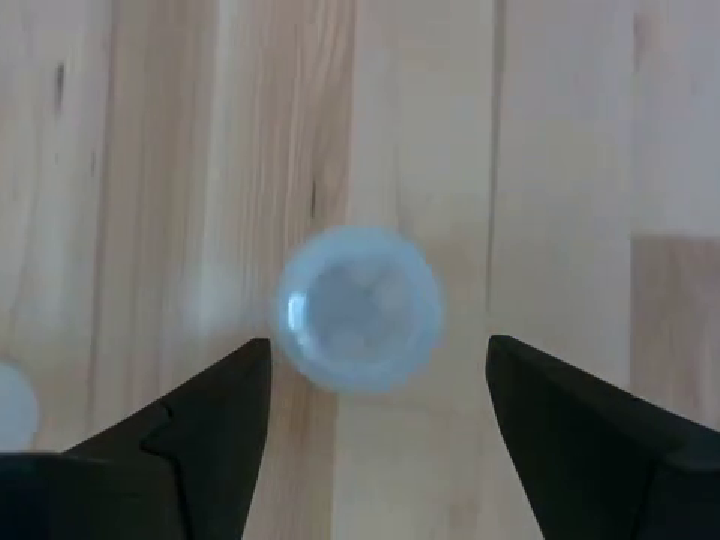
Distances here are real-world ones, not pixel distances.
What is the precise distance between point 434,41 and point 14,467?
0.156 m

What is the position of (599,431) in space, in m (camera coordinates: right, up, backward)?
(0.034, -0.023, -0.070)

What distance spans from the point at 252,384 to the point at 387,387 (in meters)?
0.069

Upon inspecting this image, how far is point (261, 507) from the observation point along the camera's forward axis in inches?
5.66

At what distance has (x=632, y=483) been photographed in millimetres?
63

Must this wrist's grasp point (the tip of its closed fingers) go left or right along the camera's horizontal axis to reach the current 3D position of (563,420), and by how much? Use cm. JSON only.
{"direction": "right", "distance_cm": 2.8}

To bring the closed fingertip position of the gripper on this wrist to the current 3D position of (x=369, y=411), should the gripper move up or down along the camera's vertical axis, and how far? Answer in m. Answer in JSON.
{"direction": "down", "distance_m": 0.022}

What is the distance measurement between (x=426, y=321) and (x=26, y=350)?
4.90 inches

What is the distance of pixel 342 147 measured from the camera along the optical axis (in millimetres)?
152

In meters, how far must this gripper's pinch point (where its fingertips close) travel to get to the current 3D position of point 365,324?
0.039

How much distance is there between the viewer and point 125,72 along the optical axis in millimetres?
151

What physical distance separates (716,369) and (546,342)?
0.168 ft

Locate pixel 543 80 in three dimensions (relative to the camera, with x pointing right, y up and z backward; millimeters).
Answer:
(57, 59, -155)

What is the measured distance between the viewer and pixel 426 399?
0.483ft

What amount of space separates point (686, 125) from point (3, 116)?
215 mm

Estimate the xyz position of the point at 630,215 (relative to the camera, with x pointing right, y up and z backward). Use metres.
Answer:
(0.083, 0.017, -0.153)

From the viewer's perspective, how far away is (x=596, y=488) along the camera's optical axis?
0.070 metres

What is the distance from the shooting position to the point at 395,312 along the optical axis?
14.9cm

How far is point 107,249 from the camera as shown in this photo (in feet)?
0.484

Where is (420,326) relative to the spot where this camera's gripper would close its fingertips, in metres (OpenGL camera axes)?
(0.014, 0.003, -0.039)

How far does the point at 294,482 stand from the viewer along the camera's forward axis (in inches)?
5.69
